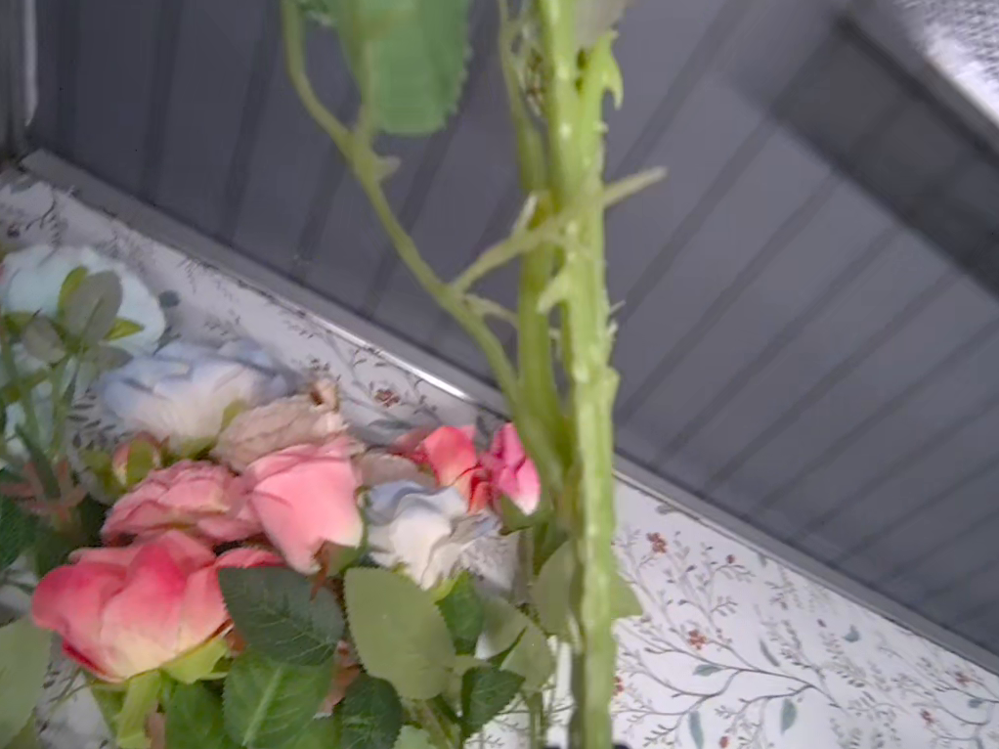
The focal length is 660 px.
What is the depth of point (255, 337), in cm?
44.4
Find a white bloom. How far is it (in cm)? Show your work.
Location: (419, 523)
Endpoints: (384, 565), (447, 488)
Size in pixels = sqrt((447 - 384)^2 + (565 - 488)^2) = 99 px
Actual size ≈ 4.7 cm
Depth = focal length * actual size / size in pixels = 660 * 4.7 / 99 = 31.3 cm
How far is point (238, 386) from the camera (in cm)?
35.6
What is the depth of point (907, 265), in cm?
45.6
